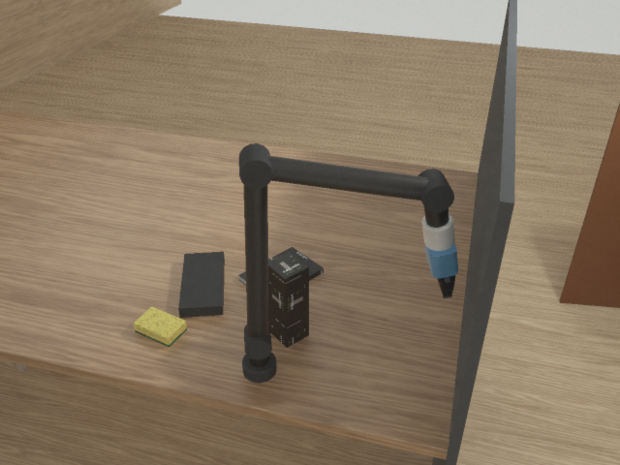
The camera sees the box at pixel (288, 299) at a depth of 1.35m.
The distance between the lens and the sponge at pixel (160, 326) is 1.45m.
The estimated depth of the spot at (320, 292) from the camera is 1.59m.
Relative to the camera, the spot at (144, 54) sits at a depth of 5.11m.
Measured from the camera, the spot at (312, 262) is 1.66m away.
Between the spot at (286, 384) and the spot at (220, 284), the greater distance from the camera belongs to the spot at (220, 284).
